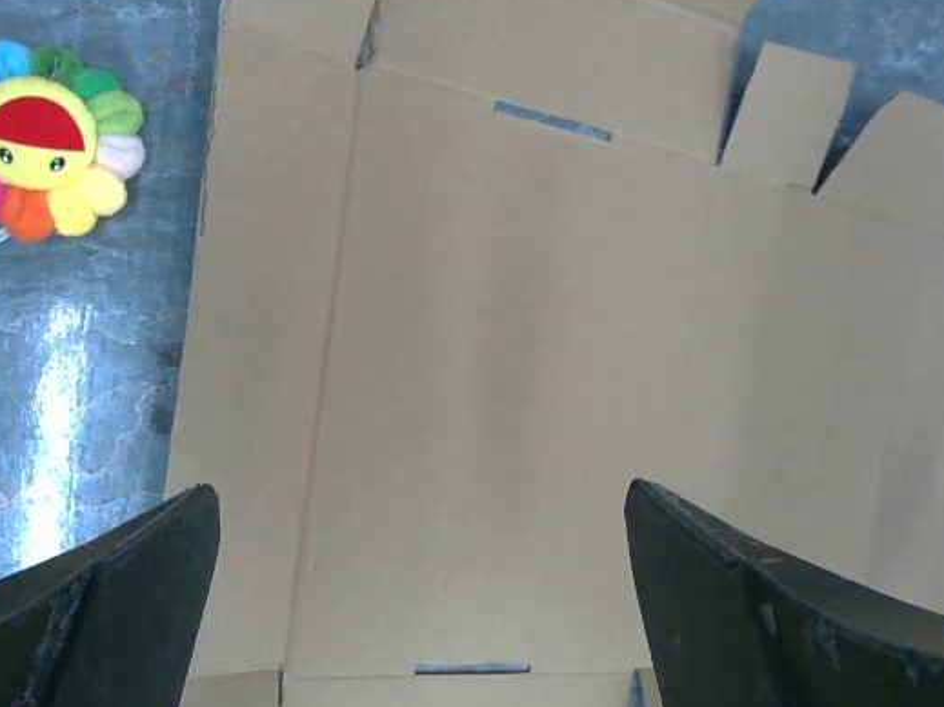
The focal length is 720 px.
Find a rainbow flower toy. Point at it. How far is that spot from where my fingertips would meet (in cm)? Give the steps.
Where the fingertips would meet: at (420, 502), depth ≈ 14.9 cm
Rainbow flower toy: at (37, 146), depth ≈ 24.0 cm
Ahead = object depth − fingertip depth = 24.0 − 14.9 = 9.1 cm
Right of the fingertips ≈ -13.1 cm
Down from the fingertips ≈ -10.9 cm
Distance = √(ahead² + right² + down²) = √(9.1² + (-13.1)² + (-10.9)²) = 19.3 cm
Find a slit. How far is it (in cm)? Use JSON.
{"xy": [510, 109], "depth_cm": 31.3}
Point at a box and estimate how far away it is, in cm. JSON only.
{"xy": [501, 288], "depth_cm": 32.1}
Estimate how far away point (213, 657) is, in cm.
29.5
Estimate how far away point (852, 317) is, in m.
0.39
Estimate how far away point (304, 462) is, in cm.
30.1
